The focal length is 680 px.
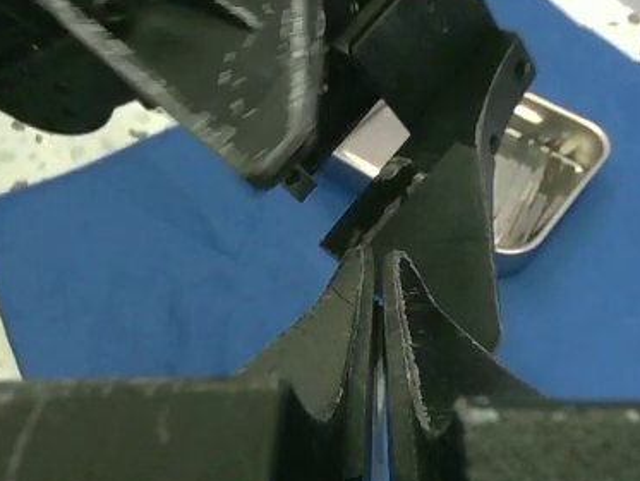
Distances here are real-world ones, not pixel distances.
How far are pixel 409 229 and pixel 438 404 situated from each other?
158 mm

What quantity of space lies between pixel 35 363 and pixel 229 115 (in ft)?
1.413

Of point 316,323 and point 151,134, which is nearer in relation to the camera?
point 316,323

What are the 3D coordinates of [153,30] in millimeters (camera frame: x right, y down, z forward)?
(-35, -45, 144)

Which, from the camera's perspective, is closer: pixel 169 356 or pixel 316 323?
pixel 316 323

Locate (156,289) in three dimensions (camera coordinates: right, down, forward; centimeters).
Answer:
(-12.0, 3.5, 52.1)

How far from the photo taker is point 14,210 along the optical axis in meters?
0.581

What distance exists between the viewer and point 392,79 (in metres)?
0.213

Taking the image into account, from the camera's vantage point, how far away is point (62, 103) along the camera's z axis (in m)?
0.281

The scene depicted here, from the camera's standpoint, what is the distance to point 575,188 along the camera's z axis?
50.1 cm

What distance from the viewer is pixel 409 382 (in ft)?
0.258

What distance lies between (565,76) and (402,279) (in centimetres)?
57.6

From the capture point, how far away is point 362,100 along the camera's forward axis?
222mm

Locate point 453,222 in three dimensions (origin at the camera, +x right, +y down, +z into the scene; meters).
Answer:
(0.038, -0.005, 0.188)

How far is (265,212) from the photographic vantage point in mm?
555

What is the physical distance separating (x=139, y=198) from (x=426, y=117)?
400 mm

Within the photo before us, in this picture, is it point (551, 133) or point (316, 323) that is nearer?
point (316, 323)

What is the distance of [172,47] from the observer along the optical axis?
0.137 meters

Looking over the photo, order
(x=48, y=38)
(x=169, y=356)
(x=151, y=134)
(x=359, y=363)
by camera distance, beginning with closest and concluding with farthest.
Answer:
(x=359, y=363)
(x=48, y=38)
(x=169, y=356)
(x=151, y=134)

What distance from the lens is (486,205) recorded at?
0.620ft

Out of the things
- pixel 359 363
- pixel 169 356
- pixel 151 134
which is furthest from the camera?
pixel 151 134

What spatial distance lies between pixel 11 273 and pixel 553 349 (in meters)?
0.408

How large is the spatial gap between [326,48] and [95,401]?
18.7cm
